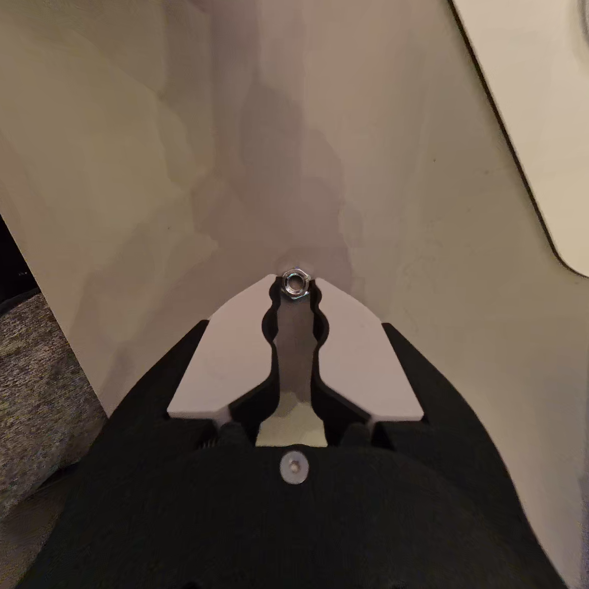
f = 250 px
Input: quick q: the spot at <513, 107> under 6.9 centimeters from the cam? Yes or no?
Output: No
Input: Give the depth of the spot at <235, 146> relative to the camera. No need to be exact.
Output: Around 14 centimeters
Input: From where this photo was taken, how far away is the spot at <510, 460>? No need to be exact.
Output: Around 15 centimeters
